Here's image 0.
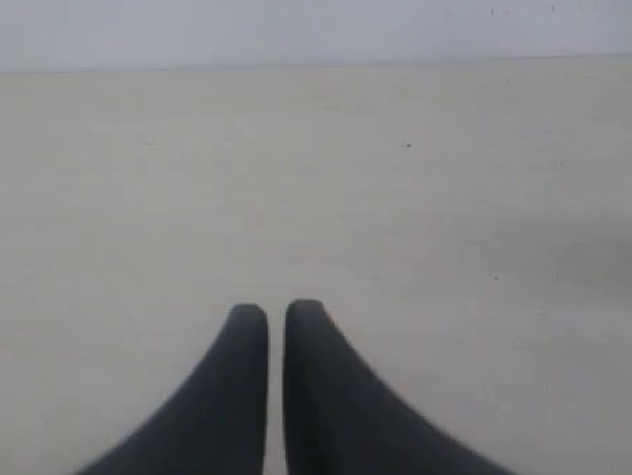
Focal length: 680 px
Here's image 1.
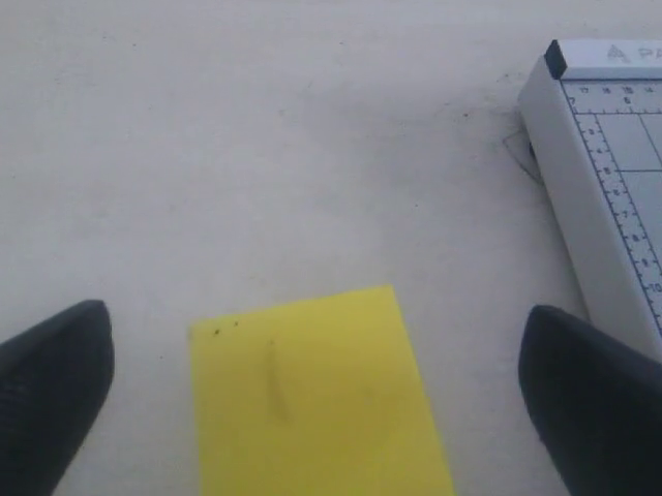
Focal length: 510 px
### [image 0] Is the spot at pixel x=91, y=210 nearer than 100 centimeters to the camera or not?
Yep.

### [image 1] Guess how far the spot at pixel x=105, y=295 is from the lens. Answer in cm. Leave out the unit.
20.9

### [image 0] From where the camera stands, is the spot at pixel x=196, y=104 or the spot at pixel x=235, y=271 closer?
spot at pixel x=235, y=271

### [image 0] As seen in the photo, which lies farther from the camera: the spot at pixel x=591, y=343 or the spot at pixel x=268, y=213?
spot at pixel x=268, y=213

